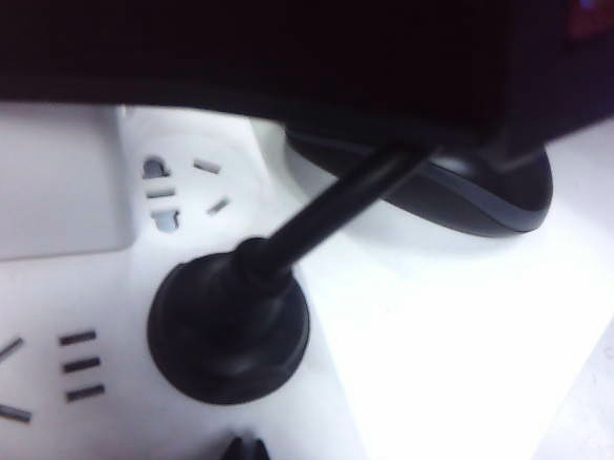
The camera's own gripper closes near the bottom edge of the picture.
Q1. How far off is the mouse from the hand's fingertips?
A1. Estimated at 11.4 centimetres.

